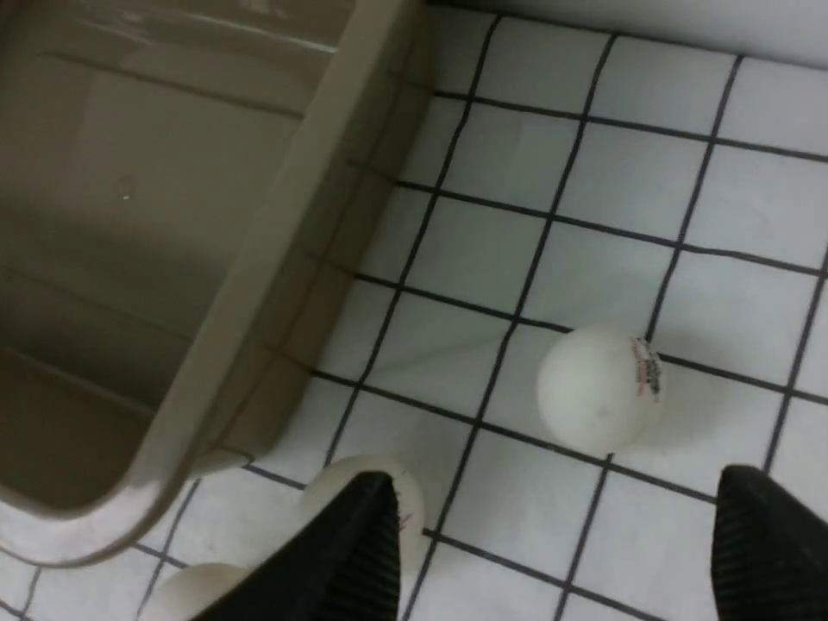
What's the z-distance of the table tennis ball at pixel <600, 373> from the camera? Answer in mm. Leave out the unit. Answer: 226
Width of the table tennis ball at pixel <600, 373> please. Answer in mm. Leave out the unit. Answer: 38
